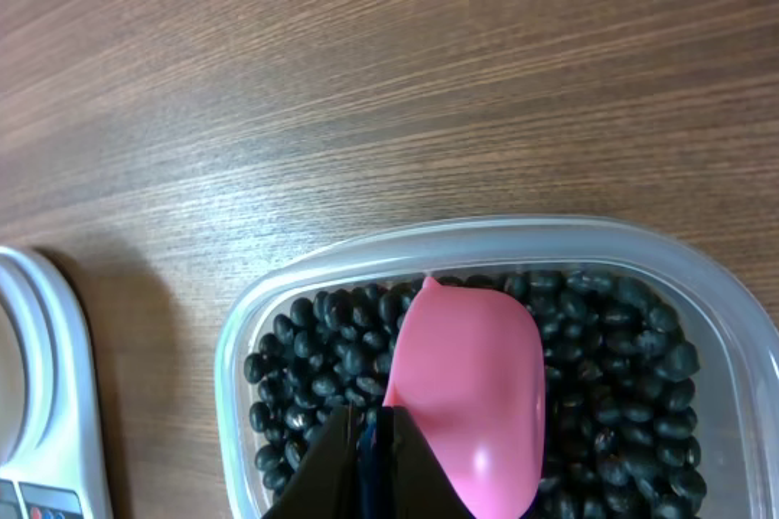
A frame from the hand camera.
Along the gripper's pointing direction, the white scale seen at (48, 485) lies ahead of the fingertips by 14 centimetres.
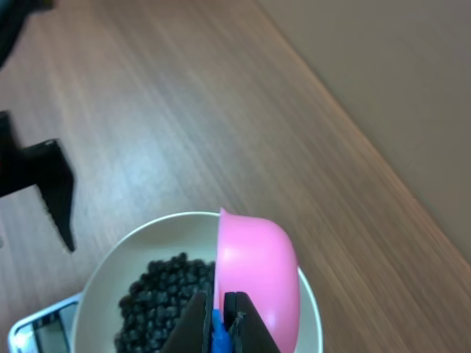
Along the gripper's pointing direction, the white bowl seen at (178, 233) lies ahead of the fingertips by 16 centimetres.
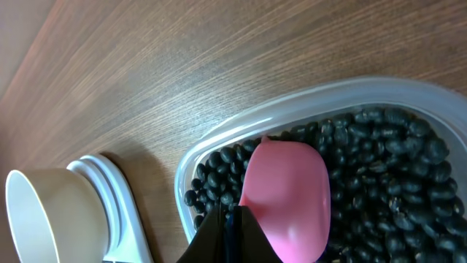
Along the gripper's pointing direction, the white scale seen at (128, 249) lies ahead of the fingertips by 15 centimetres.
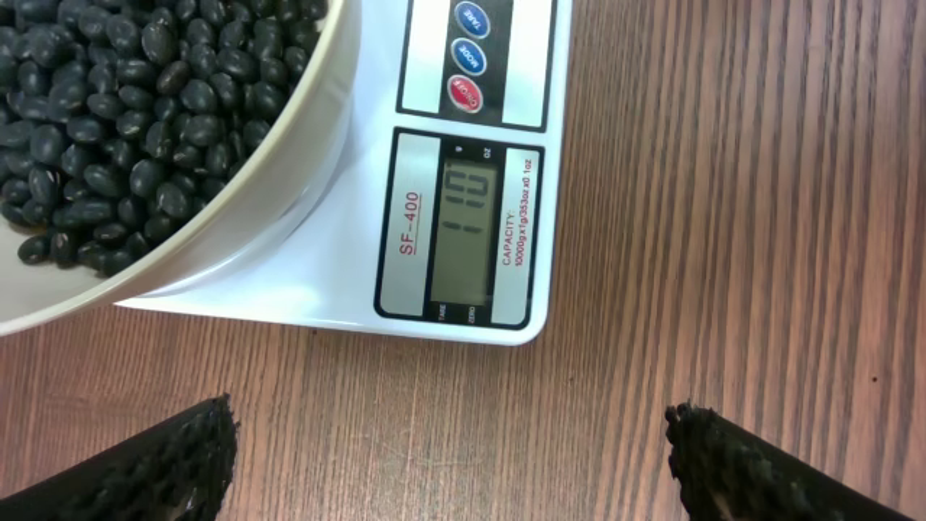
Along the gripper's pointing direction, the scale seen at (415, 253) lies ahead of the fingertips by 8 centimetres.
